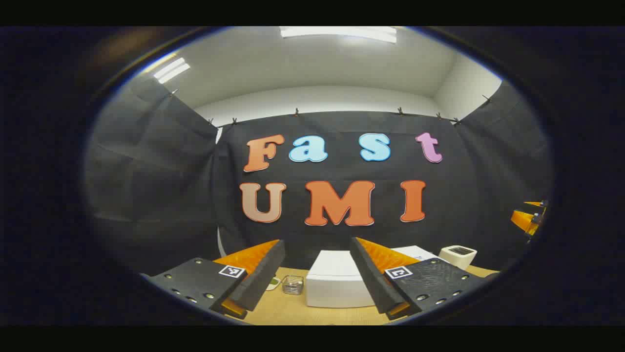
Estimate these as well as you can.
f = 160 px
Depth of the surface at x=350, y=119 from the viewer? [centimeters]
Approximately 79.5 cm
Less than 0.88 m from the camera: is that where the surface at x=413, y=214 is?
Yes
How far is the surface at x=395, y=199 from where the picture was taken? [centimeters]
Approximately 68.4 cm
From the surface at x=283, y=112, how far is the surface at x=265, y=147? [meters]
Approximately 0.728 m
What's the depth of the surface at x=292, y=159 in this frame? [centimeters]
Approximately 79.2 cm
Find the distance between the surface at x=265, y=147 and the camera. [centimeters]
Approximately 83.3 cm
